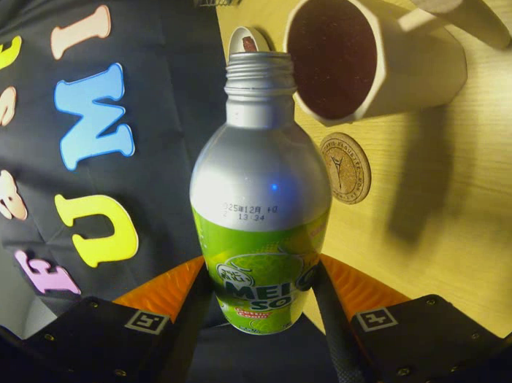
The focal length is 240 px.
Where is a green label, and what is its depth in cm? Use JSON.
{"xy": [260, 261], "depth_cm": 9.4}
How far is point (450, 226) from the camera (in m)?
0.177
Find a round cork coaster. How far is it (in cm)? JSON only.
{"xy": [341, 152], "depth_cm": 30.6}
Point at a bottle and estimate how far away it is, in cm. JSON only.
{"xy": [260, 184], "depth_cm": 8.4}
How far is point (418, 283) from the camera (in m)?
0.221
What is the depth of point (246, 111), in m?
0.088
